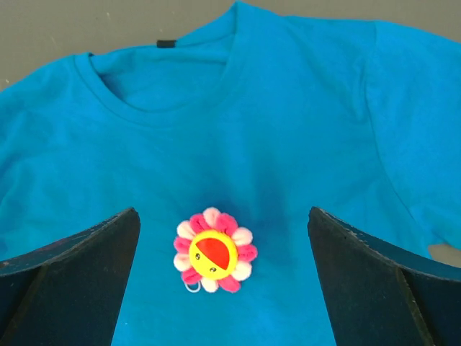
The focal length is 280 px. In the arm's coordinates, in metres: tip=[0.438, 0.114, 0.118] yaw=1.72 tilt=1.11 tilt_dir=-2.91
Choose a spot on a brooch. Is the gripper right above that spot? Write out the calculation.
Brooch: pixel (213, 250)
Where the gripper would land: (244, 224)
Gap right in the picture: about -0.022 m
Gap up in the picture: about -0.021 m
Picture right, in the arm's axes = (cos(yaw), sin(yaw)) = (cos(1.72), sin(1.72)) = (-0.149, 0.989)
Picture up, in the arm's axes = (-sin(yaw), cos(yaw)) = (-0.989, -0.149)
Move = gap right * picture right + gap up * picture up = -0.022 * (-0.149, 0.989) + (-0.021) * (-0.989, -0.149) = (0.024, -0.019) m
Goal = tip + move = (0.438, 0.114) + (0.024, -0.019) = (0.462, 0.095) m
Distance to move = sqrt(0.024^2 + (-0.019)^2) = 0.031 m
Lined up (within 0.02 m)? 0.031 >= 0.02, so no
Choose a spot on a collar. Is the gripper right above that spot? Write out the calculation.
Collar: pixel (162, 86)
Where the gripper would land: (244, 224)
Gap right in the picture: about -0.076 m
Gap up in the picture: about 0.131 m
Picture right, in the arm's axes = (cos(yaw), sin(yaw)) = (cos(1.72), sin(1.72)) = (-0.149, 0.989)
Picture up, in the arm's axes = (-sin(yaw), cos(yaw)) = (-0.989, -0.149)
Move = gap right * picture right + gap up * picture up = -0.076 * (-0.149, 0.989) + 0.131 * (-0.989, -0.149) = (-0.118, -0.095) m
Goal = tip + move = (0.438, 0.114) + (-0.118, -0.095) = (0.320, 0.019) m
Distance to move = sqrt((-0.118)^2 + (-0.095)^2) = 0.151 m
Lined up (within 0.02 m)? 0.151 >= 0.02, so no
